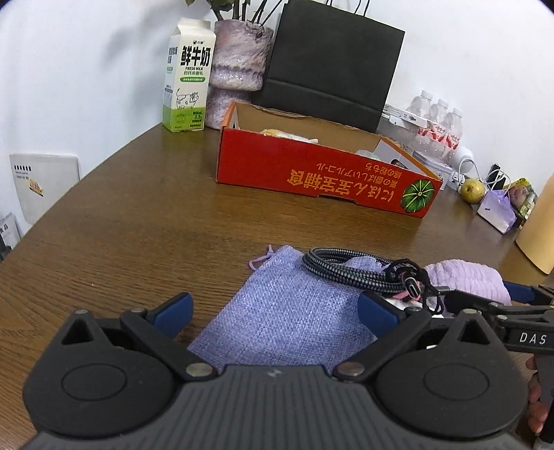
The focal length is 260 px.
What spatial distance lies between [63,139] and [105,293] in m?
0.784

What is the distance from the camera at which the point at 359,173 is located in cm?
31.3

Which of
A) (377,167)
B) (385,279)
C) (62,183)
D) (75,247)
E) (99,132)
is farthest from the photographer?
(62,183)

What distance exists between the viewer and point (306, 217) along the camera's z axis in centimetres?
28.8

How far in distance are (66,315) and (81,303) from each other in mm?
15

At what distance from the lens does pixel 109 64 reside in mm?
478

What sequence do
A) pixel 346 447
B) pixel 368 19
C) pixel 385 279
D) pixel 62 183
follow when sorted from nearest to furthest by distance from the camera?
pixel 346 447, pixel 385 279, pixel 368 19, pixel 62 183

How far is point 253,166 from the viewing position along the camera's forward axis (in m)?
0.298

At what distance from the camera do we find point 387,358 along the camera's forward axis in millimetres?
63

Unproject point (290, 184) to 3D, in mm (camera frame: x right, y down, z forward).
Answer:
(18, -57, 317)

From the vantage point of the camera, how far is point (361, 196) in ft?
1.103

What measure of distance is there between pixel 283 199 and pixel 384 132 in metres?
0.376

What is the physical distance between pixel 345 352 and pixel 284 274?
76 millimetres

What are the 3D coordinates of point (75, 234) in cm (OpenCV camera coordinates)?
(-18.3, 0.4, 18.4)

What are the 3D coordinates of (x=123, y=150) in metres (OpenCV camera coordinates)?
(-0.242, -0.127, 0.345)

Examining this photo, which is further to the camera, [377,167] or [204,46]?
[204,46]

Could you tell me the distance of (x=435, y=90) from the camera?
539mm

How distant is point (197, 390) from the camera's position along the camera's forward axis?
1.95 inches

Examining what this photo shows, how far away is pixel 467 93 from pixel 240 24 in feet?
2.157

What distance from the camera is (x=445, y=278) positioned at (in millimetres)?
175

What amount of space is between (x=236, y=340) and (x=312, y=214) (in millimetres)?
187

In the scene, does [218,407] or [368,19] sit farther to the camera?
[368,19]

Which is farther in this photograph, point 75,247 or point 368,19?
point 368,19
